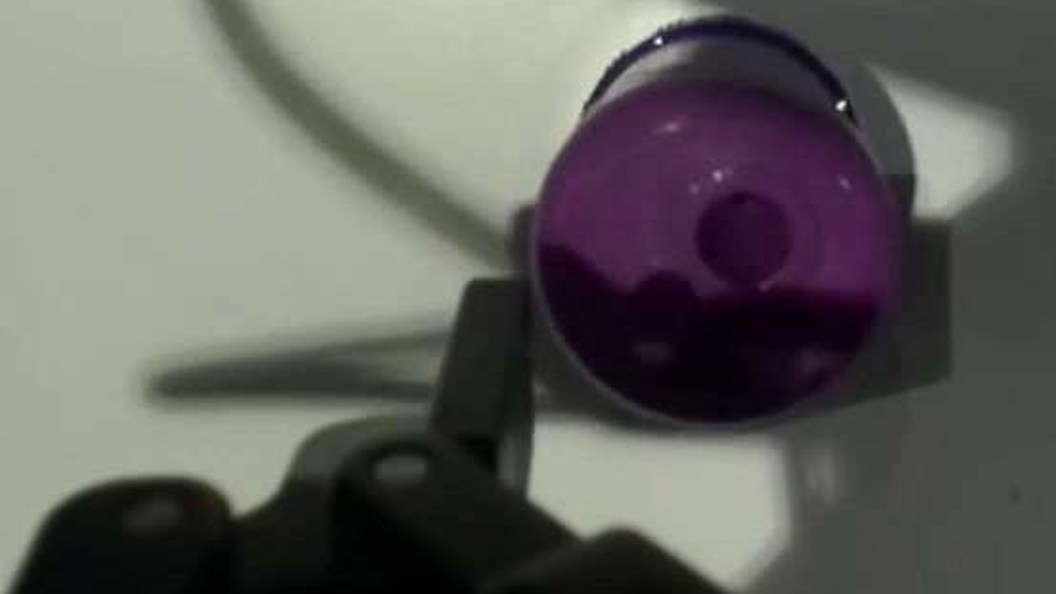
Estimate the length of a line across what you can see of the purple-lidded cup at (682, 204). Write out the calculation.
Physical size ≈ 4.3 cm
Endpoints: (573, 132), (874, 332)
Size in pixels = sqrt((874 - 573)^2 + (332 - 132)^2) = 361 px
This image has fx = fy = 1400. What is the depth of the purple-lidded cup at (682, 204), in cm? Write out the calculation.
Distance from the camera = focal length * physical size / size in pixels = 1400 * 4.3 / 361 = 16.7 cm
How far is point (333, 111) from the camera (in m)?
0.226
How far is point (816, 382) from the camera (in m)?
0.170
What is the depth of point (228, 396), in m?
0.237
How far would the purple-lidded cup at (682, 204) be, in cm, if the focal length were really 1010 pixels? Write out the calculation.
Distance from the camera = focal length * physical size / size in pixels = 1010 * 4.3 / 361 = 12.0 cm
